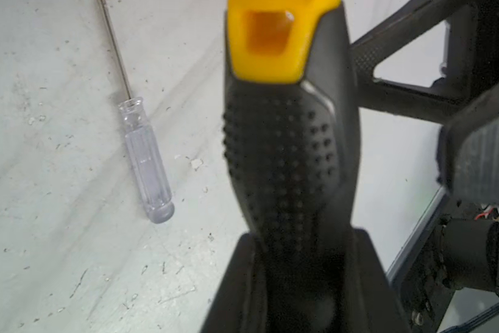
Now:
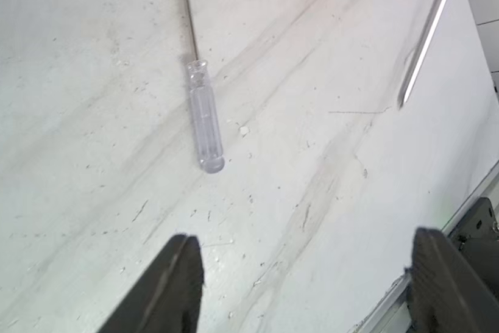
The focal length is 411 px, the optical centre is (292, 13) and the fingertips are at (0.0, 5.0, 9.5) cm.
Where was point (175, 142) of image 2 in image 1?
[113, 196]
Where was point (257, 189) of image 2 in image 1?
[217, 224]
